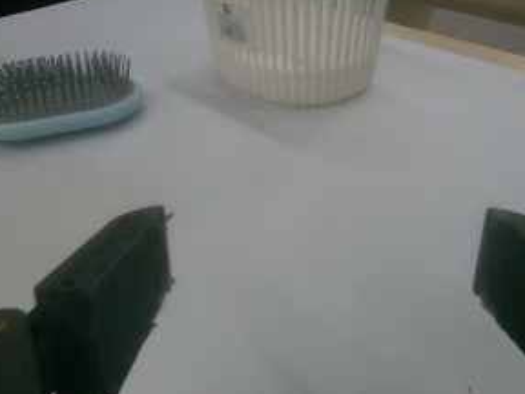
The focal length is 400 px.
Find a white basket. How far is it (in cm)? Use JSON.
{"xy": [296, 37], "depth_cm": 28.0}
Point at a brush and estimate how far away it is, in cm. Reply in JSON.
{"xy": [50, 95], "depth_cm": 28.2}
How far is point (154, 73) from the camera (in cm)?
36.1
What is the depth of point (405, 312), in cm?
18.5
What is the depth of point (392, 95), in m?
0.33
